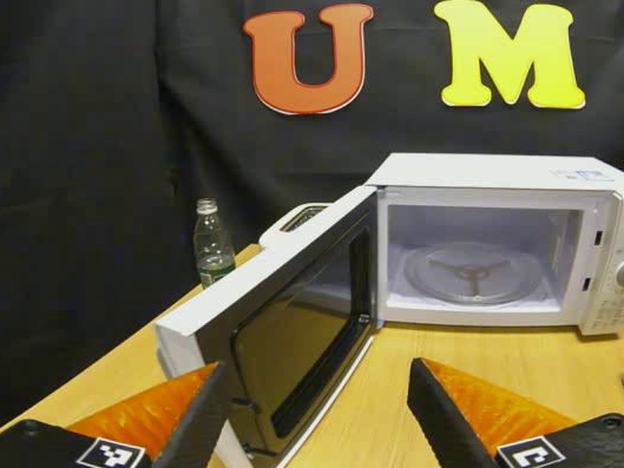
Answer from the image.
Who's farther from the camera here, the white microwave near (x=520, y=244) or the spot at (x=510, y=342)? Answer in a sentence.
Between the white microwave near (x=520, y=244) and the spot at (x=510, y=342), the more distant from the lens is the white microwave near (x=520, y=244).
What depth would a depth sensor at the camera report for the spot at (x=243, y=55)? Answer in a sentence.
The spot at (x=243, y=55) sits 31.0 in from the camera.
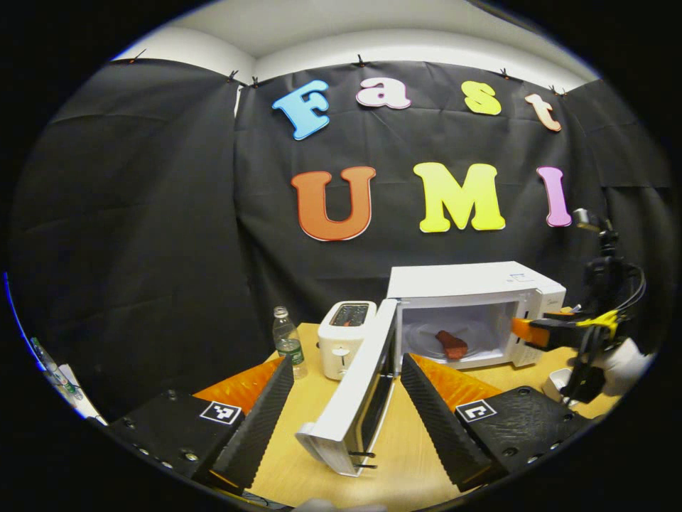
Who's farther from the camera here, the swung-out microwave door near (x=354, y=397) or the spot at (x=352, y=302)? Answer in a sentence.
Between the swung-out microwave door near (x=354, y=397) and the spot at (x=352, y=302), the more distant from the lens is the spot at (x=352, y=302).
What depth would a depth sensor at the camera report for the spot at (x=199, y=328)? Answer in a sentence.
The spot at (x=199, y=328) sits 26.1 in from the camera.
